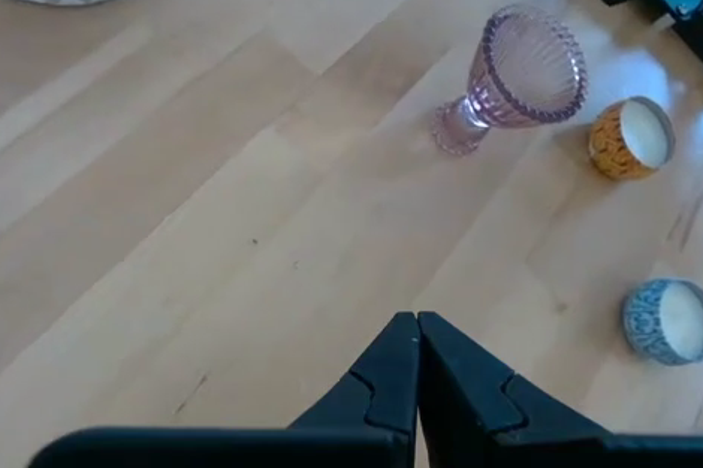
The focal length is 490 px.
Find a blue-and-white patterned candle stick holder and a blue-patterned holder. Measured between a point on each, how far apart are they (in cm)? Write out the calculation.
Blue-and-white patterned candle stick holder: at (670, 325), depth ≈ 33.2 cm
Blue-patterned holder: at (640, 305), depth ≈ 34.2 cm
Gap in the image plane ≈ 1.9 cm
Depth gap = 34.2 - 33.2 = 1.0 cm
Total distance = sqrt(gap in the image plane^2 + depth gap^2) = sqrt(1.9^2 + 1.0^2) = 2.1 cm
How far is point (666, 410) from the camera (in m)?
0.360
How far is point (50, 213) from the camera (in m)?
0.245
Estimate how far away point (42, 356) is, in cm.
23.2
